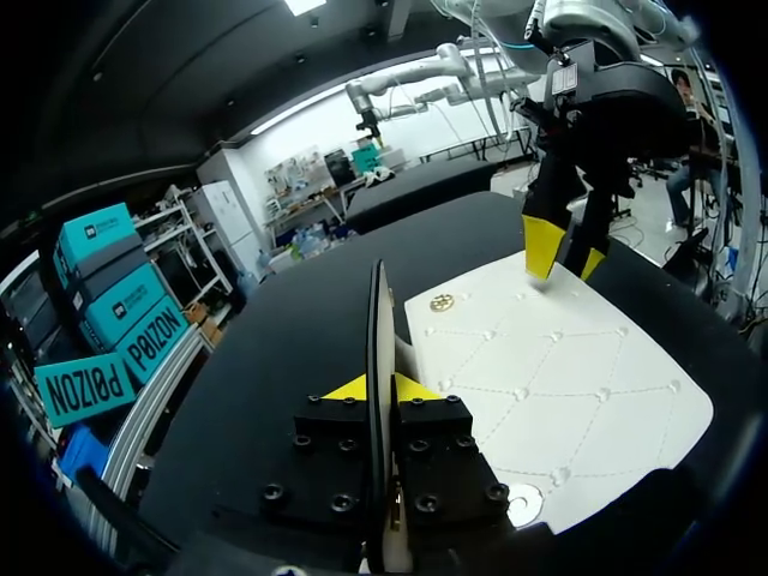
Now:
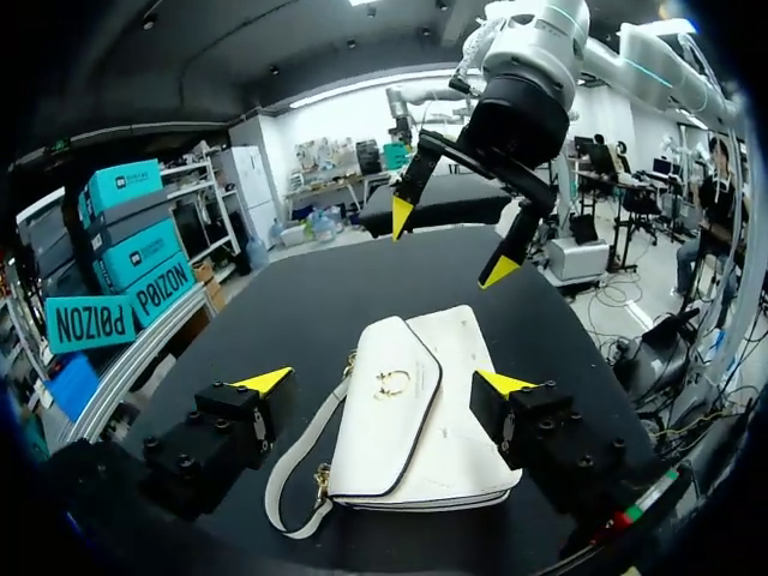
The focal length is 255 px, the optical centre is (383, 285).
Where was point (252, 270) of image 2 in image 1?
[249, 302]
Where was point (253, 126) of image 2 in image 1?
[220, 161]
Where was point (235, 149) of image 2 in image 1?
[206, 187]
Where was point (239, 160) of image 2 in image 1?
[212, 198]
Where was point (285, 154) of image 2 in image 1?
[256, 183]
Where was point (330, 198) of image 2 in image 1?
[310, 217]
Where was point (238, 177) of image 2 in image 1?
[214, 215]
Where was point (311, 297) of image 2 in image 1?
[314, 304]
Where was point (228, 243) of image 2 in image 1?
[218, 283]
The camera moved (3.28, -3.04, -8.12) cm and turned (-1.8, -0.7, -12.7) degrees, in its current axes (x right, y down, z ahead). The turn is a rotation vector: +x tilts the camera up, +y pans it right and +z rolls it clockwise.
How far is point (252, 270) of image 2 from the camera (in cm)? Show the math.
In image 1: (249, 302)
Lens distortion: too large to triangulate
Depth ~ 336.6 cm
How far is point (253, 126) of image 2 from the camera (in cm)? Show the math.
In image 1: (220, 161)
Lens distortion: too large to triangulate
Depth ~ 370.5 cm
